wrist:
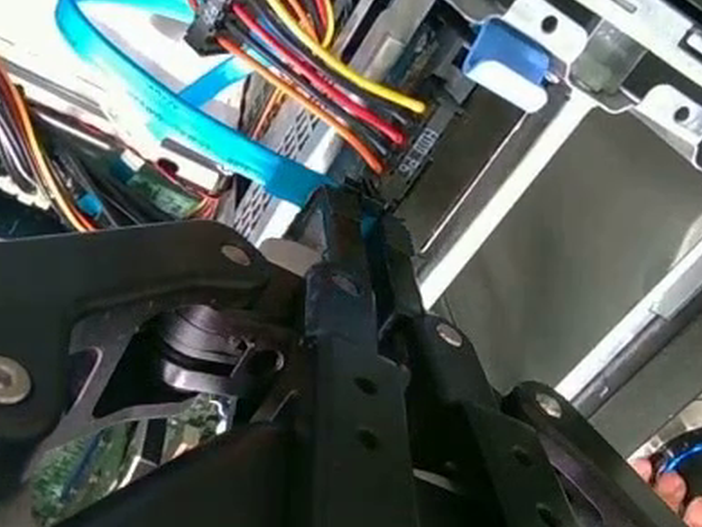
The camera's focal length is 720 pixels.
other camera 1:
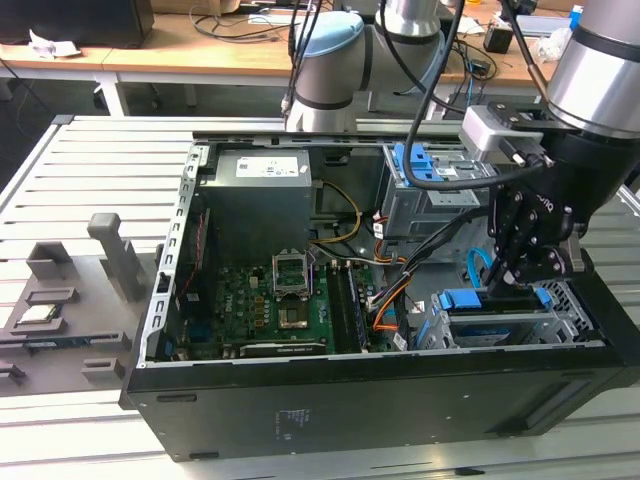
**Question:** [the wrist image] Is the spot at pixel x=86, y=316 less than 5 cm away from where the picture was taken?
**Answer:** no

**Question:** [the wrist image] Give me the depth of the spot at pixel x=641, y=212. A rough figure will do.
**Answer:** 20 cm

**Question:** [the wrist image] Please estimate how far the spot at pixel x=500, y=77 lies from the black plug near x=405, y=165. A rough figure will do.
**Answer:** 3 cm

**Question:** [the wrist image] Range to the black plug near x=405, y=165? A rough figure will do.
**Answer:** 15 cm

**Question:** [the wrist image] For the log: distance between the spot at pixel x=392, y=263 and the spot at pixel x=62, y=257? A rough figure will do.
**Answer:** 7 cm

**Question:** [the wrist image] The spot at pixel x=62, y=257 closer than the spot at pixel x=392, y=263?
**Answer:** yes

